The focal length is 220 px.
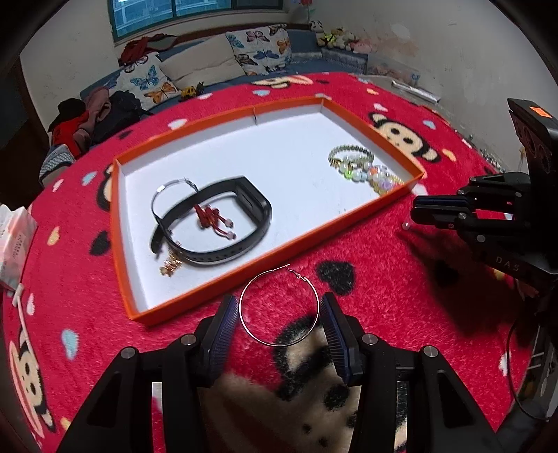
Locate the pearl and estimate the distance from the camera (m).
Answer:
(405, 225), 0.184 m

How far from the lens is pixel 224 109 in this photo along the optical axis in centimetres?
28.7

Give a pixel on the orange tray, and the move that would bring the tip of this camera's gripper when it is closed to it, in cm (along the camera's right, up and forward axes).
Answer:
(314, 237), offset (2.4, 3.8, 1.9)

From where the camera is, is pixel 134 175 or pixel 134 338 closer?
pixel 134 338

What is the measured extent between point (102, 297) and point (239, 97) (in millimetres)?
361

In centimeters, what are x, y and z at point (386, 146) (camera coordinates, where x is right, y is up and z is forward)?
(13.2, 11.8, 22.2)

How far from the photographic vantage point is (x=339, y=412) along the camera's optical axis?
0.349 ft

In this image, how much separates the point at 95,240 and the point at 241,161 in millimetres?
184

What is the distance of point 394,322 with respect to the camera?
0.454 ft

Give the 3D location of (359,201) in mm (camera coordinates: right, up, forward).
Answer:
(79, 40, 198)

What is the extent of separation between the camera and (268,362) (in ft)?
0.411

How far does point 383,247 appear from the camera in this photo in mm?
175

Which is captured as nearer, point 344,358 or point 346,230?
point 344,358

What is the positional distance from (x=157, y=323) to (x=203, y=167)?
162mm

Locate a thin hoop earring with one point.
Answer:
[279, 306]

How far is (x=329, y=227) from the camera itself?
15.0 cm

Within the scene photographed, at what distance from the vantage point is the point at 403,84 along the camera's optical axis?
45.9 cm

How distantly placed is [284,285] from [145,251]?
0.397 ft

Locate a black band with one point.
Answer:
(242, 247)

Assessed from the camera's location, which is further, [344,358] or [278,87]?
[278,87]

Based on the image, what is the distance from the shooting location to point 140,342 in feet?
0.407
